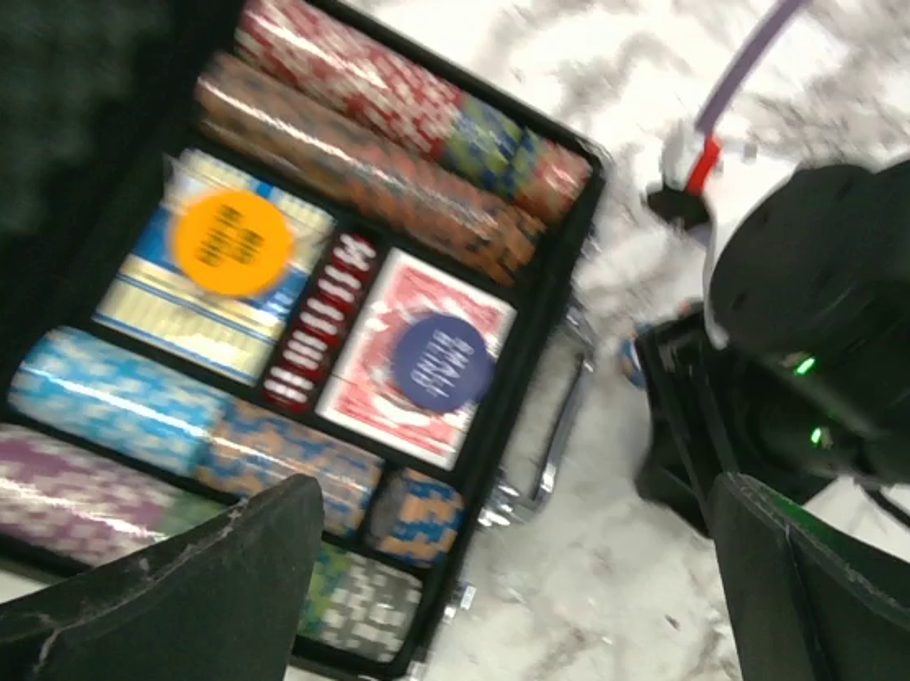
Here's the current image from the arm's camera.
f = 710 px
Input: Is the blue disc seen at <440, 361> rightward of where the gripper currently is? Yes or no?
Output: no
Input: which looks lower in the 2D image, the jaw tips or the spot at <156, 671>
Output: the spot at <156, 671>
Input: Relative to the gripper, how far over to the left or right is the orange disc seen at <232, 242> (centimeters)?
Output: left by 13.3 cm
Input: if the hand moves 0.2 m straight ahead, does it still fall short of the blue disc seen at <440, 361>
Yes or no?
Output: no
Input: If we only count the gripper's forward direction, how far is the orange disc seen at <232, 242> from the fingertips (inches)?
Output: 6.8 in
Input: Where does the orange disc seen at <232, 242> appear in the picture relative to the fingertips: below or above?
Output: above
